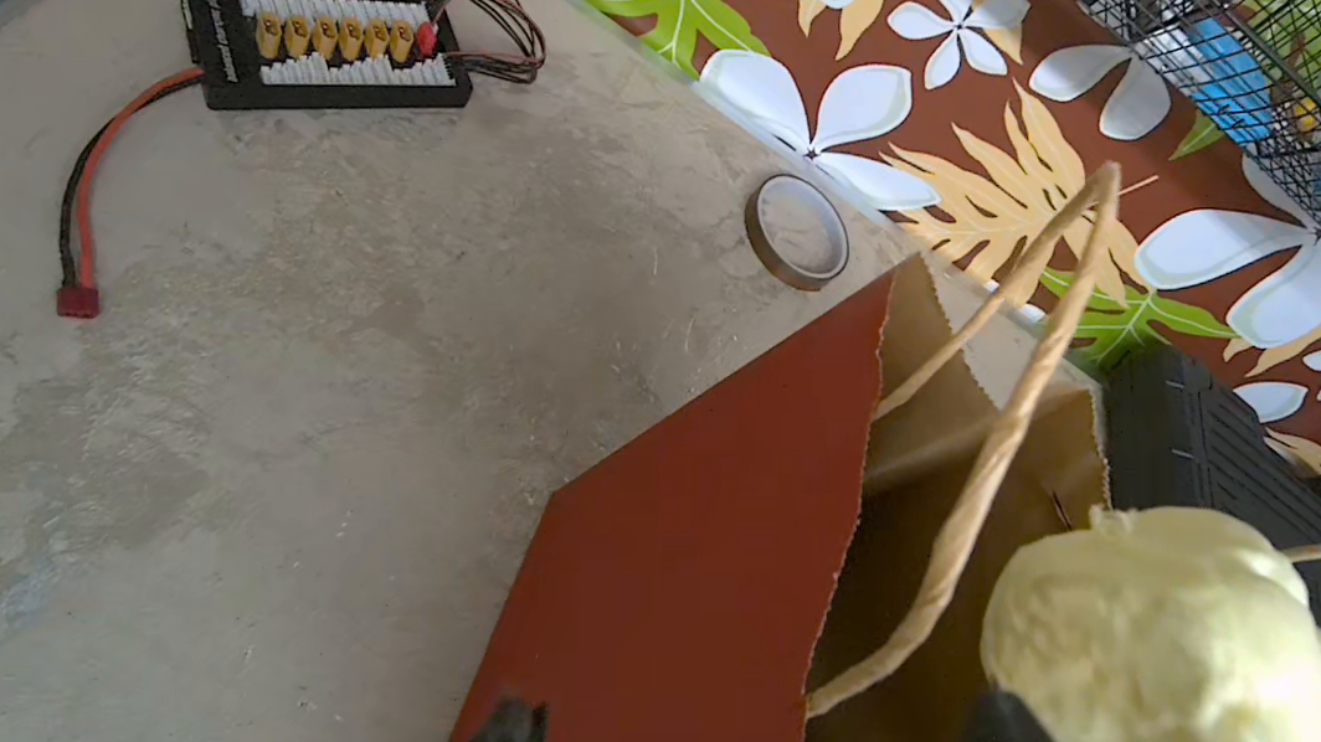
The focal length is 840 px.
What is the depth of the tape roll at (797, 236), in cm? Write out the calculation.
Actual size ≈ 8.7 cm
Opposite edges: (763, 182), (829, 281)
Apparent size = √((829 - 763)² + (281 - 182)²) = 119 px
Distance from the camera = focal length · actual size / apparent size = 840 · 8.7 / 119 = 61.4 cm
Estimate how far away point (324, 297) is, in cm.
42.2
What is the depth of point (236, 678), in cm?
33.5
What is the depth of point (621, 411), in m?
0.49
